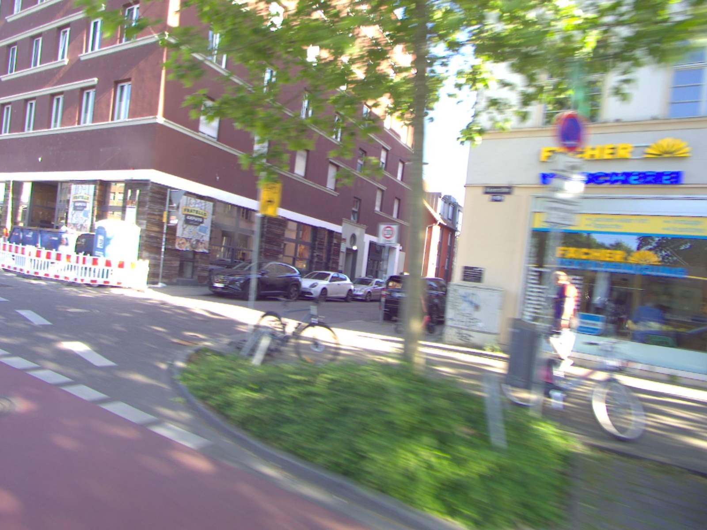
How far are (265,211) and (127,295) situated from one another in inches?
378

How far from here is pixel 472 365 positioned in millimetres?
8393

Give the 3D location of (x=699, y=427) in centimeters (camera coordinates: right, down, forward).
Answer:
(443, 202, 583)

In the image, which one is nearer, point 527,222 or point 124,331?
point 124,331

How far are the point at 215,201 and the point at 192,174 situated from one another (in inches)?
65.2

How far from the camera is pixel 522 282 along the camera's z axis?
10.1m

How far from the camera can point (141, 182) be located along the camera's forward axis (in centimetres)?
1669

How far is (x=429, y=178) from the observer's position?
15.5ft

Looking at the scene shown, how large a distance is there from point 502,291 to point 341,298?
42.5 ft

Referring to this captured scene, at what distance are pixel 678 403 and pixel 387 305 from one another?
9.16 meters

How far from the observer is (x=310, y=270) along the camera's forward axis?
2727 centimetres

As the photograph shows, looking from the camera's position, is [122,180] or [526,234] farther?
[122,180]

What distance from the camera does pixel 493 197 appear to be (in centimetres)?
1060

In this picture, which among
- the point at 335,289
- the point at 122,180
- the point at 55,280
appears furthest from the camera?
the point at 335,289

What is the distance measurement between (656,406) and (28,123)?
27851 mm

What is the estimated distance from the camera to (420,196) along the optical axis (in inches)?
187

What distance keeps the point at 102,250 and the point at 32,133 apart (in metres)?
10.2

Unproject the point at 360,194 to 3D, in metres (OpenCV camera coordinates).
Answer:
(0.48, -4.87, 31.62)

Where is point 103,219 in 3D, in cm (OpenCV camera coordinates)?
(-1089, -192, 1840)

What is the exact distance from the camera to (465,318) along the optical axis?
10.3 meters

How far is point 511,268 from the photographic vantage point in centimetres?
1035

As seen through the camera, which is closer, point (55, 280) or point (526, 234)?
point (526, 234)

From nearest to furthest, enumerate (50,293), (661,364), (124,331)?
1. (124,331)
2. (661,364)
3. (50,293)
